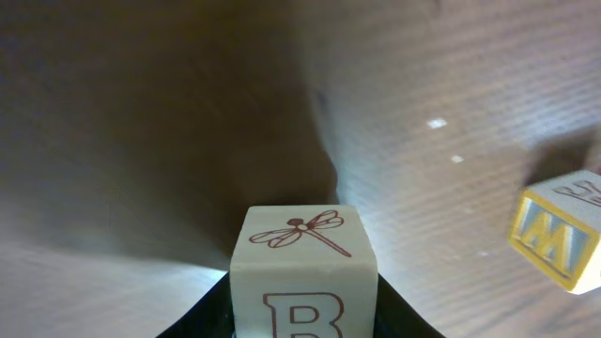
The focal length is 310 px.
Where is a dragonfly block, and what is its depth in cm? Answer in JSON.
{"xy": [303, 268], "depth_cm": 6.8}
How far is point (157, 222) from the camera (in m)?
0.08
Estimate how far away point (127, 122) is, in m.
0.07
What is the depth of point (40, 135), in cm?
6.5
